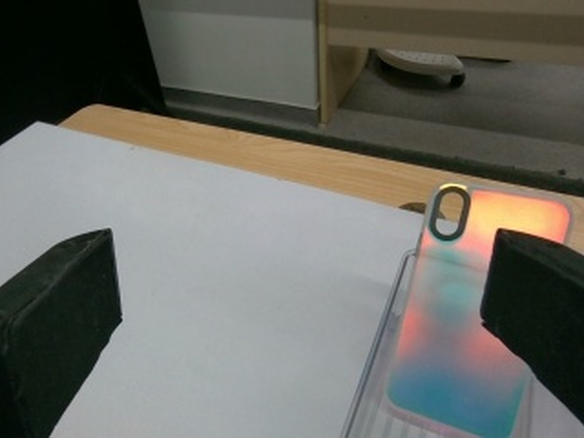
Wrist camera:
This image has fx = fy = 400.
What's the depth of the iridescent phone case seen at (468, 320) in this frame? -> 23.2 centimetres.
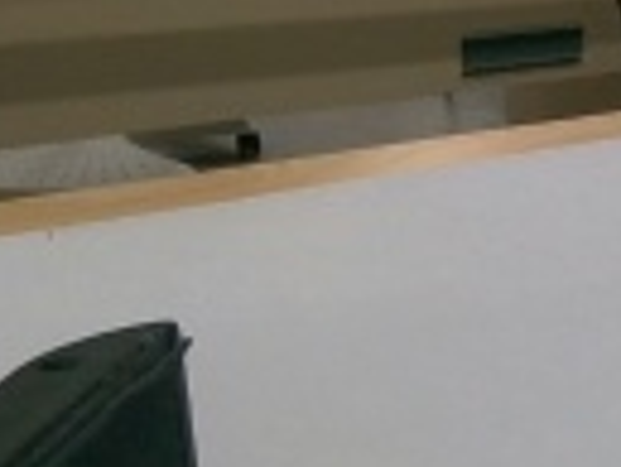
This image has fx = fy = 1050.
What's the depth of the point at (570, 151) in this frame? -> 49.7 centimetres.
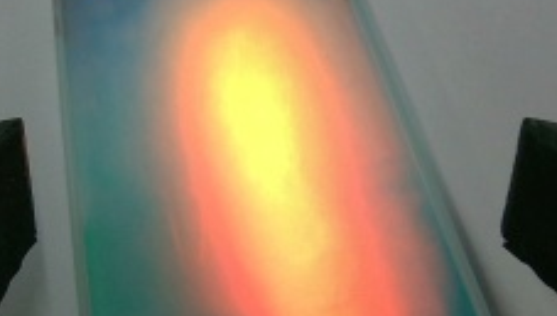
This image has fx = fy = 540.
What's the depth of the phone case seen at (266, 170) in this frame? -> 12.2 centimetres.
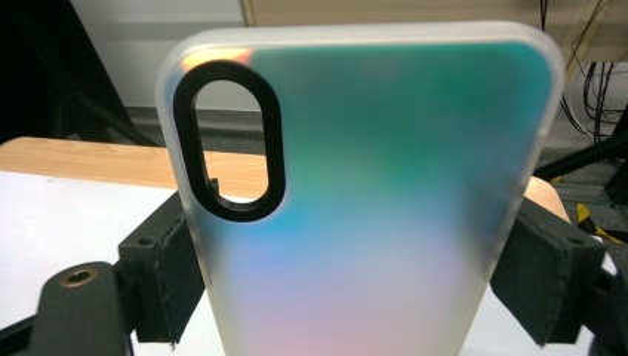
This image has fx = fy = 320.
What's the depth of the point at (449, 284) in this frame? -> 7.4 centimetres.
